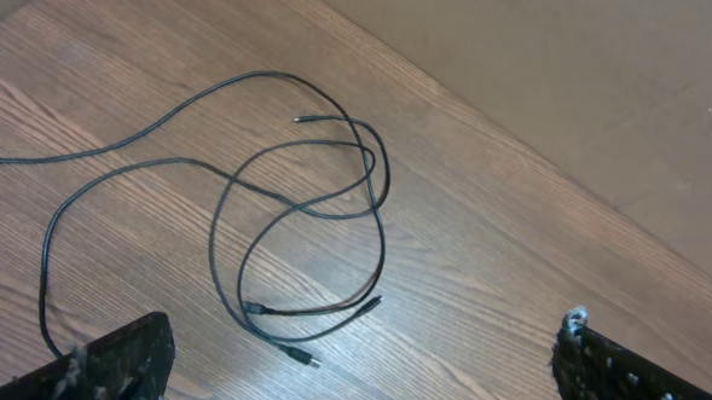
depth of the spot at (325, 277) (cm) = 49.9
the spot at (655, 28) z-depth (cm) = 42.3
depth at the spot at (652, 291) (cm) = 63.4
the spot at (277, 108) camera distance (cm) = 55.0
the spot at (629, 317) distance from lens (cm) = 60.6
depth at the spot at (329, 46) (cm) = 60.4
